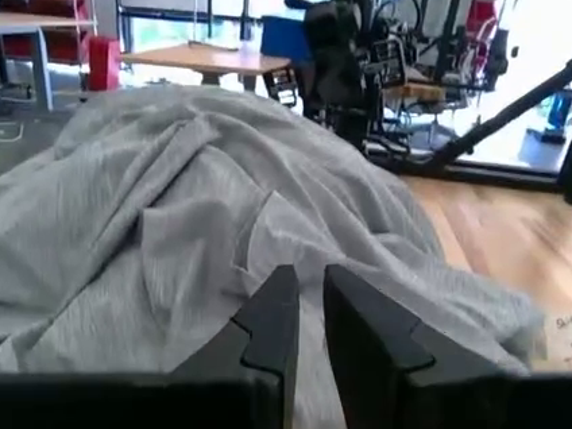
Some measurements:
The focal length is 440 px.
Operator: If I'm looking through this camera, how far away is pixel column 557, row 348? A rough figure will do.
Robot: 37 cm.
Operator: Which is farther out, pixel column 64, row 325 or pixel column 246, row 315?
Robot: Pixel column 64, row 325.
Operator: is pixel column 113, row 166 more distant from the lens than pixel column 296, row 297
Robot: Yes.
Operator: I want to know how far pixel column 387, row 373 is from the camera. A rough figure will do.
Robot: 6 cm.
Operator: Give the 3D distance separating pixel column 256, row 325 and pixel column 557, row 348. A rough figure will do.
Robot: 39 cm.
